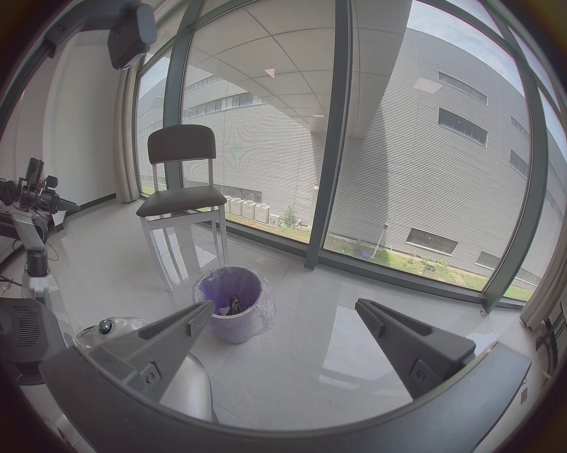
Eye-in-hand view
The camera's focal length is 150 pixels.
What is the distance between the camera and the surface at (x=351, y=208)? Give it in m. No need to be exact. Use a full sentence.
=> The z-distance from the camera to the surface at (x=351, y=208) is 0.83 m.
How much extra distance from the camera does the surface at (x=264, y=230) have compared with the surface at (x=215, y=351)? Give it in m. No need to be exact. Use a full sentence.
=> The front-to-back separation from the surface at (x=215, y=351) back to the surface at (x=264, y=230) is 0.72 m.
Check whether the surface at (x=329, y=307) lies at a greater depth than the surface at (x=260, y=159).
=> Nope
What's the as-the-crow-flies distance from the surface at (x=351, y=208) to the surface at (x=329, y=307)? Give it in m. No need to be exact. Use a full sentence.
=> The direct distance between the surface at (x=351, y=208) and the surface at (x=329, y=307) works out to 0.54 m.
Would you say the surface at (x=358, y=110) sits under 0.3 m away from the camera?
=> Nope
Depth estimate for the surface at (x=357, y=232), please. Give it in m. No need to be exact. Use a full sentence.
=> The camera is separated from the surface at (x=357, y=232) by 0.86 m.
